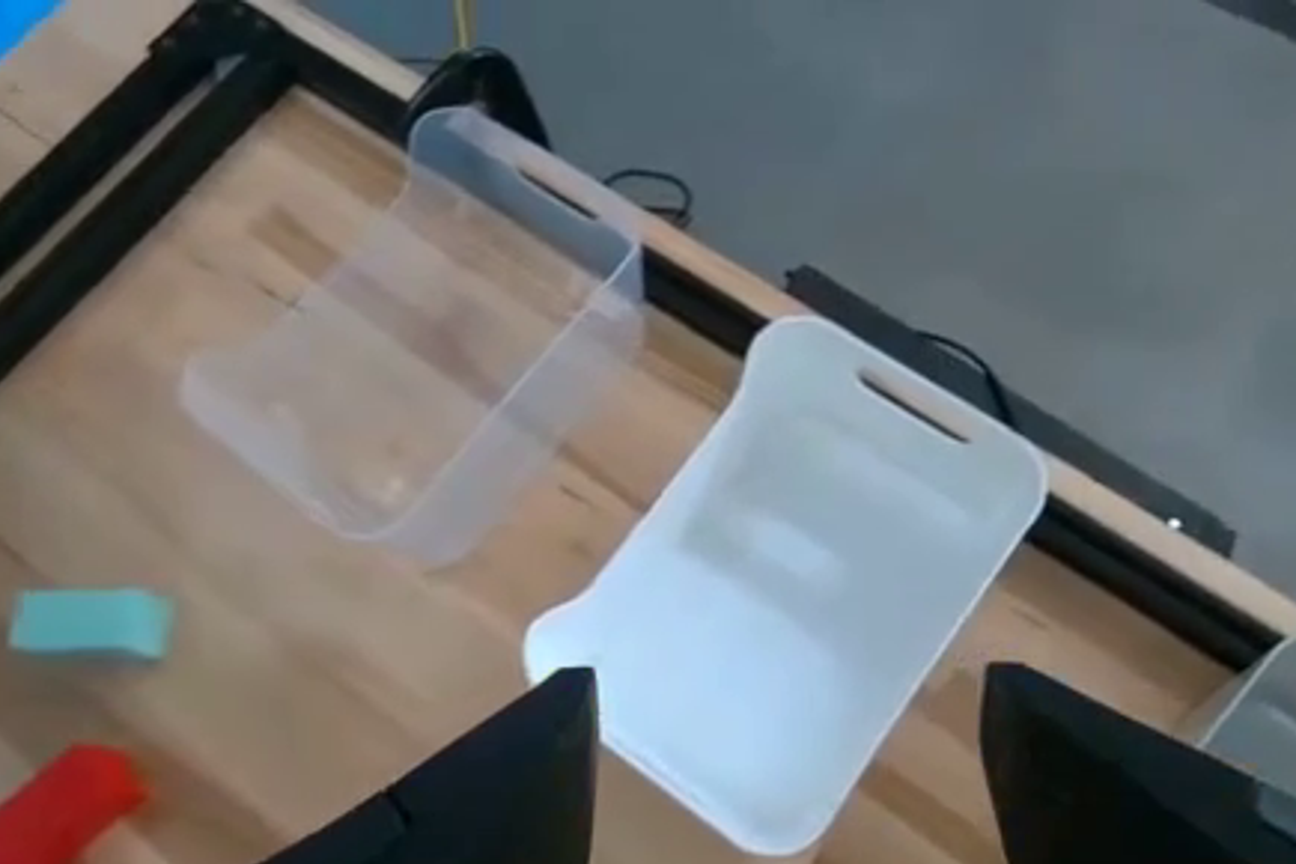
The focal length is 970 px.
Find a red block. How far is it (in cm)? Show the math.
Position in the image: (84, 791)
Edge pixels: (31, 782), (83, 847)
Apparent size = √((83 - 31)² + (847 - 782)²) = 83 px
Real size ≈ 3.8 cm
Distance from the camera = focal length · real size / apparent size = 970 · 3.8 / 83 = 44.4 cm
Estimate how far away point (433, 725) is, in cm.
45.8
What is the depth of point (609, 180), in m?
1.594
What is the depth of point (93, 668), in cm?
48.3
